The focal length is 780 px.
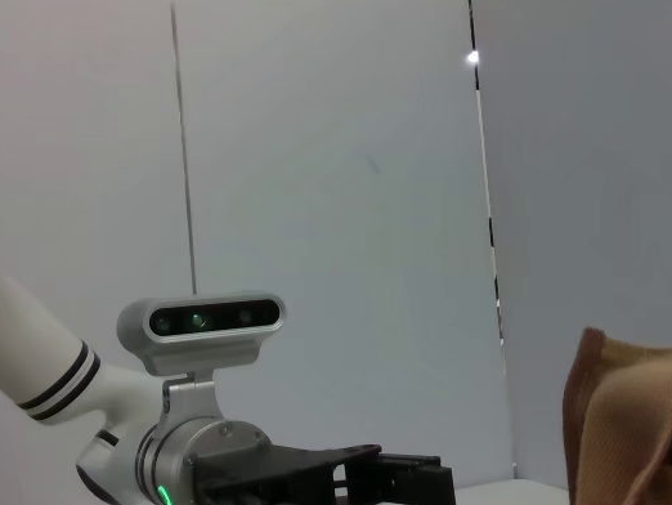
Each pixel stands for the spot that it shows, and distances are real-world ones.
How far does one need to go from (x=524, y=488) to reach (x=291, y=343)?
0.360m

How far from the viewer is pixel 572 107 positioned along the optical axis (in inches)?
35.48

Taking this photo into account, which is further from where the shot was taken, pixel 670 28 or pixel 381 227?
pixel 381 227

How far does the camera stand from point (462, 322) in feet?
3.444

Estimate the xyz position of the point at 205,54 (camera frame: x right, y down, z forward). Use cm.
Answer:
(-15.7, -23.8, 95.5)

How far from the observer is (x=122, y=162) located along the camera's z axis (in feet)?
3.016

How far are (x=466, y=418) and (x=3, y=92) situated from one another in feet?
2.270

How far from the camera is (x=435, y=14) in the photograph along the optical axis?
1.052 meters

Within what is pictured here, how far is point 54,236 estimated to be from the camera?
89.3cm

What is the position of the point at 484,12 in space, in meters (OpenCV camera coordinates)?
(0.200, -0.323, 1.048)

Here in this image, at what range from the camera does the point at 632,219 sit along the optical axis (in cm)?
82.7

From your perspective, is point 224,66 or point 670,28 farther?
point 224,66

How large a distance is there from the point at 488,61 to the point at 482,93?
0.145ft

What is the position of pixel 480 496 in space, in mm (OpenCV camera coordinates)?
(186, 313, 993)

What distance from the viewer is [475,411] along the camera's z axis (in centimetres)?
105.1

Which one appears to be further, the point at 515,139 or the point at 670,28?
the point at 515,139

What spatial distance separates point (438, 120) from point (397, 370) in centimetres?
34.0

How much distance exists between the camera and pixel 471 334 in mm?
1053

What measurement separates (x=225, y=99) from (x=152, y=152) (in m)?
0.110

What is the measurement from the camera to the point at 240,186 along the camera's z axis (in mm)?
961

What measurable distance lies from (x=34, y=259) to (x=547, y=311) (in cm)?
61.1
